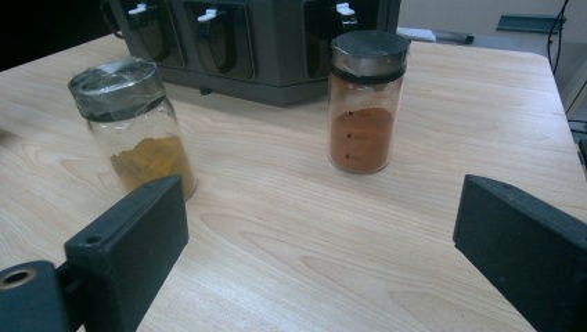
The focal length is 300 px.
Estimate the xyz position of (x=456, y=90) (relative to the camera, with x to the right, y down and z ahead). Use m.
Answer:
(0.202, -0.094, 0.372)

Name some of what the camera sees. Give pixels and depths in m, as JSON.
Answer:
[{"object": "dark-capped jar", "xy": [366, 100], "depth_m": 0.217}, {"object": "silver-capped jar", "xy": [133, 125], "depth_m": 0.196}]

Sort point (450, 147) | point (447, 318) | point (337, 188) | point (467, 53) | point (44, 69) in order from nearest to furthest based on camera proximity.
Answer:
point (447, 318), point (337, 188), point (450, 147), point (467, 53), point (44, 69)

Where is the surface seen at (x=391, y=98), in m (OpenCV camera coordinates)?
(0.072, -0.049, 0.220)

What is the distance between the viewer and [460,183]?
0.813 feet

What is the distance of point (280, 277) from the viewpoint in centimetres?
19.3

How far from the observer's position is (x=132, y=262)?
65 mm

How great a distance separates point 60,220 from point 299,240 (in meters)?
0.198

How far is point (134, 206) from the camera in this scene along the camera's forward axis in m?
0.072

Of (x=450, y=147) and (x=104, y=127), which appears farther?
(x=450, y=147)

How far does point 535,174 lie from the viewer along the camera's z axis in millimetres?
250

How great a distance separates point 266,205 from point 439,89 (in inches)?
10.93

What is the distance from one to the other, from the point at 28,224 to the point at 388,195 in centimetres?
29.3

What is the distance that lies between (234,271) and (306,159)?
126mm

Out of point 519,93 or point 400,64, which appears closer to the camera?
point 400,64

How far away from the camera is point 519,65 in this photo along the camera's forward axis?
417 millimetres

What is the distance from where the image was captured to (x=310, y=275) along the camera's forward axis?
193mm

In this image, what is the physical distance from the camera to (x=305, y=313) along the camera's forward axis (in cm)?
17.5
